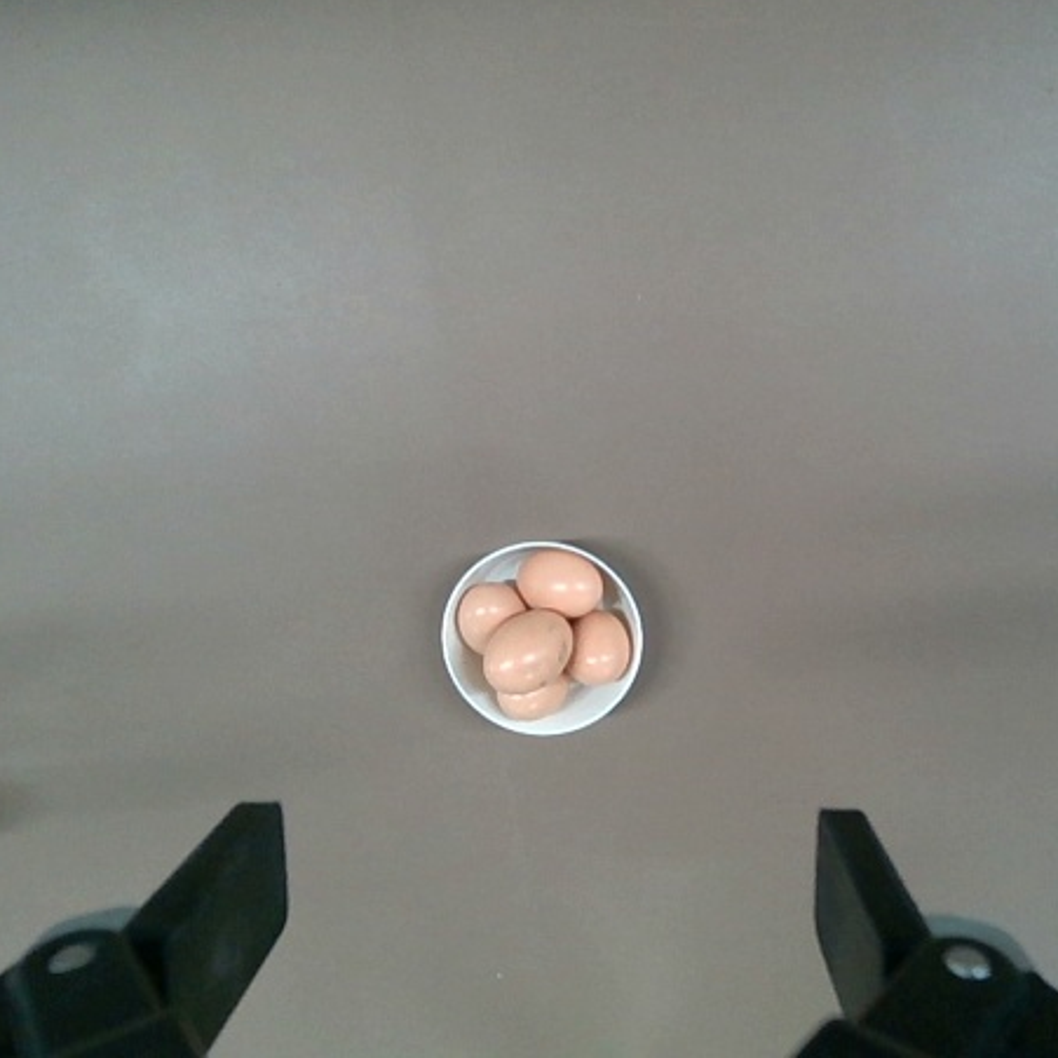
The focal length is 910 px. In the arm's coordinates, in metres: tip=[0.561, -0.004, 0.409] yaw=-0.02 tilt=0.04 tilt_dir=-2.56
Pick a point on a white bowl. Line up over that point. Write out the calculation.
White bowl: at (589, 704)
Going straight down, the gripper lands at: (616, 501)
Error right in the image ~ -0.017 m
Error up in the image ~ -0.117 m
Image right, in the arm's axes = (cos(yaw), sin(yaw)) = (cos(-0.02), sin(-0.02)) = (1.000, -0.020)
Image up, in the arm's axes = (-sin(yaw), cos(yaw)) = (0.020, 1.000)
Move = error right * image right + error up * image up = -0.017 * (1.000, -0.020) + (-0.117) * (0.020, 1.000) = (-0.019, -0.117) m
Goal = tip + move = (0.561, -0.004) + (-0.019, -0.117) = (0.542, -0.121) m
Distance to move = sqrt((-0.019)**2 + (-0.117)**2) = 0.119 m
Lined up already (within 0.02 m)? 0.119 >= 0.02, so no
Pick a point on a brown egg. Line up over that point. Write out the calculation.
Brown egg: at (526, 653)
Going straight down, the gripper lands at: (616, 501)
Error right in the image ~ -0.050 m
Error up in the image ~ -0.074 m
Image right, in the arm's axes = (cos(yaw), sin(yaw)) = (cos(-0.02), sin(-0.02)) = (1.000, -0.020)
Image up, in the arm's axes = (-sin(yaw), cos(yaw)) = (0.020, 1.000)
Move = error right * image right + error up * image up = -0.050 * (1.000, -0.020) + (-0.074) * (0.020, 1.000) = (-0.051, -0.073) m
Goal = tip + move = (0.561, -0.004) + (-0.051, -0.073) = (0.510, -0.077) m
Distance to move = sqrt((-0.051)**2 + (-0.073)**2) = 0.089 m
Lined up already (within 0.02 m)? 0.089 >= 0.02, so no
